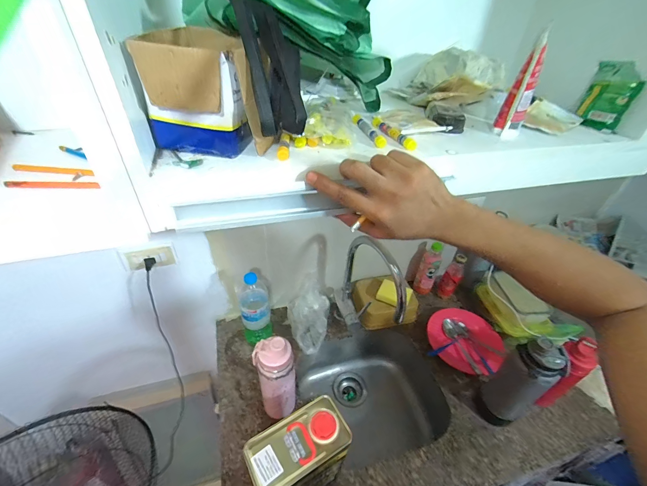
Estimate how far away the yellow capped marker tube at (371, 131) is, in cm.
44.0
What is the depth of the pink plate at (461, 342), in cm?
91.9
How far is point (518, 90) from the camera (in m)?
0.416
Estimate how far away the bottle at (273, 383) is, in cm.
68.0
